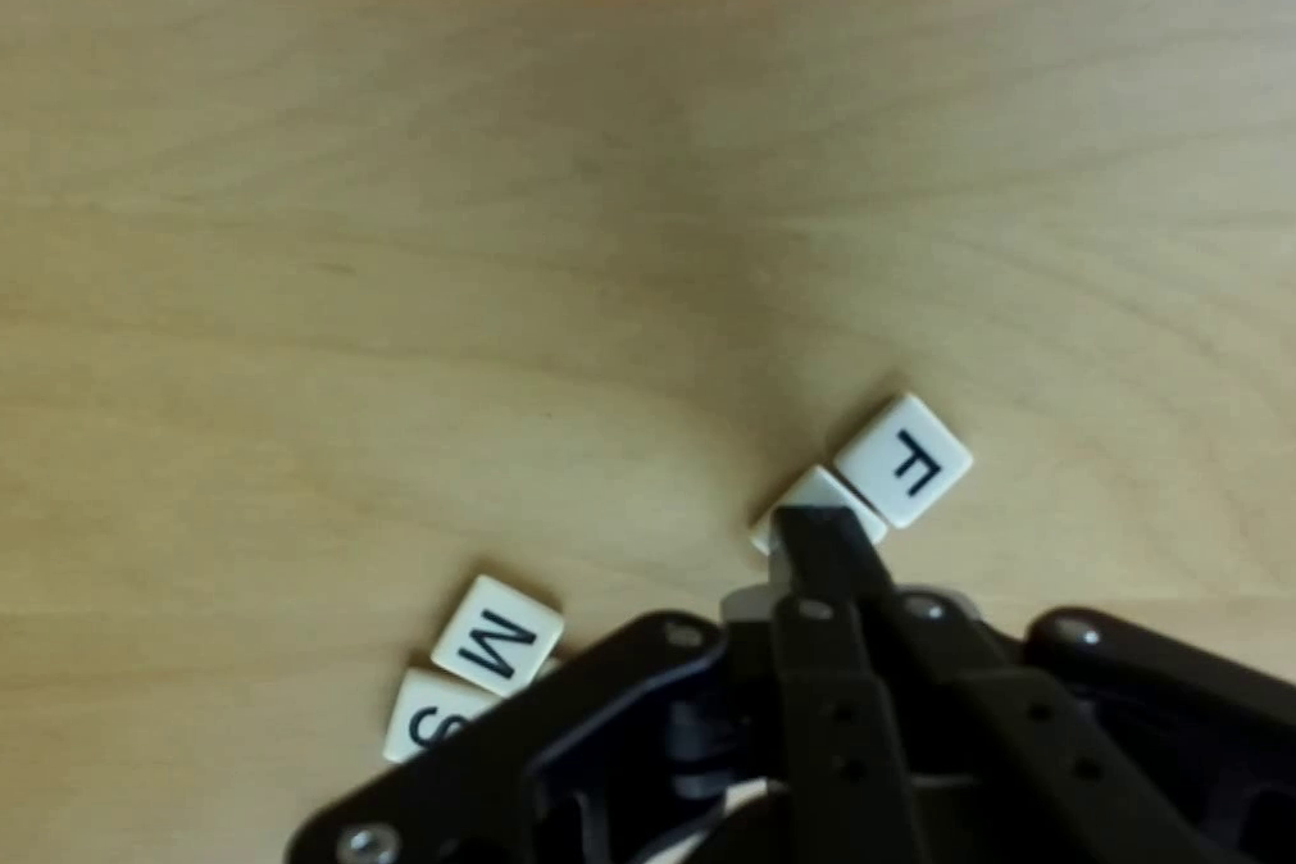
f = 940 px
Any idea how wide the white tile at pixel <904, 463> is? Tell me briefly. 1.8 cm wide.
